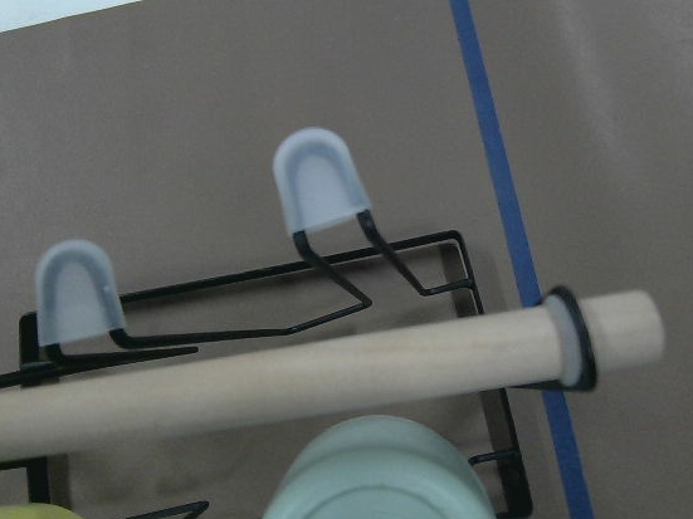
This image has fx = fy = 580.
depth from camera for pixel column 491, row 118 The depth is 0.308 metres.
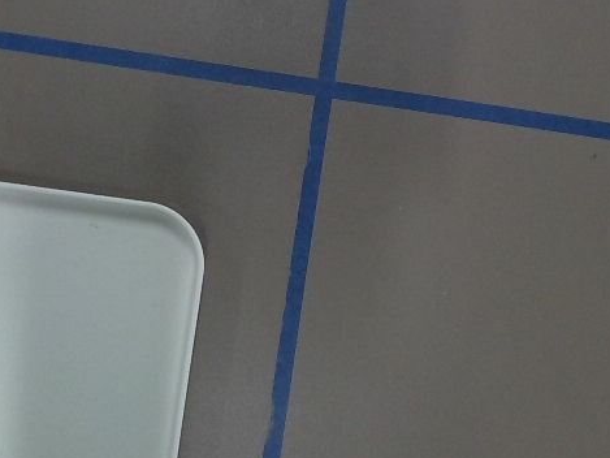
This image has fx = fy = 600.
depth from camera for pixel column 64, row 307 The depth is 0.336 metres.
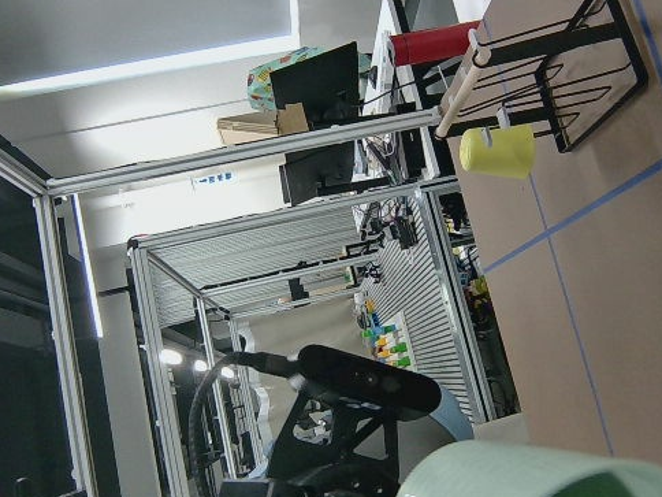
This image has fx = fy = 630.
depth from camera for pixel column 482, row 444 The depth is 0.229 metres.
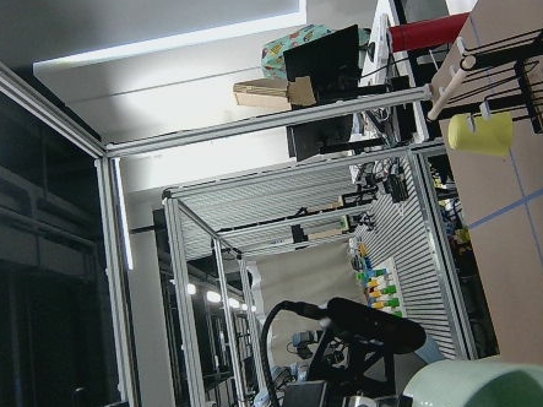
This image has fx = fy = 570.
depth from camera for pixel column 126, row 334 The depth is 1.461 metres.
